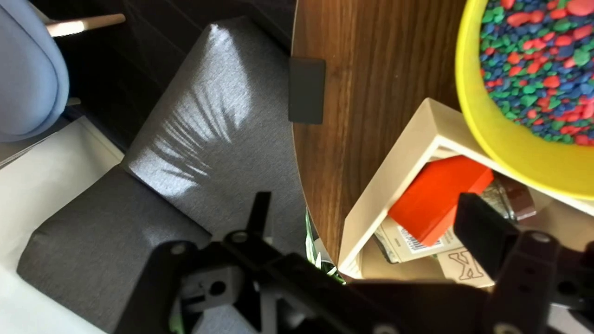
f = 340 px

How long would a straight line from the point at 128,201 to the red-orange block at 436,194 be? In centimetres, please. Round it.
121 cm
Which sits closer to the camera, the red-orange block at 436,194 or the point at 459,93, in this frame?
The point at 459,93
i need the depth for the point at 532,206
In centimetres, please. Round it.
22 cm
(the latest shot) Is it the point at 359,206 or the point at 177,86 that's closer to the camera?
The point at 359,206
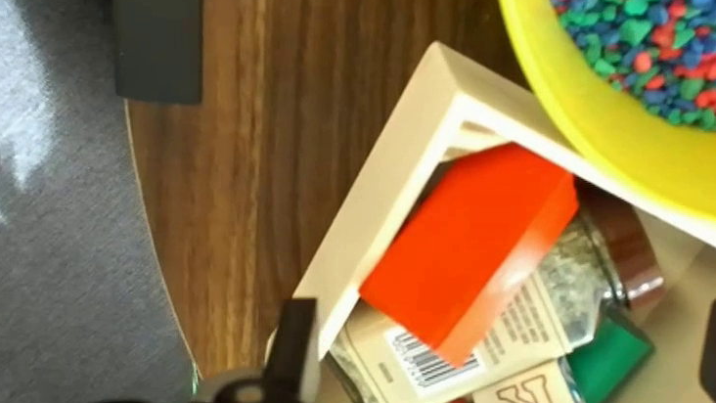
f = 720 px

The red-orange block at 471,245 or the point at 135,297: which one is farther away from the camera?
The point at 135,297
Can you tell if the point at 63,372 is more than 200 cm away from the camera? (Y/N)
N
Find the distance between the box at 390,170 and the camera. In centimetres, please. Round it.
21 cm
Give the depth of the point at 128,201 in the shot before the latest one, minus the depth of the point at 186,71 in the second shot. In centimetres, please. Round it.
97 cm
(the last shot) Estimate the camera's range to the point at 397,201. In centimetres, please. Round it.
19 cm
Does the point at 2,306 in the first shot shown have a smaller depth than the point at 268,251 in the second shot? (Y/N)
N
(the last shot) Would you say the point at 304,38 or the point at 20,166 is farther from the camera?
The point at 20,166
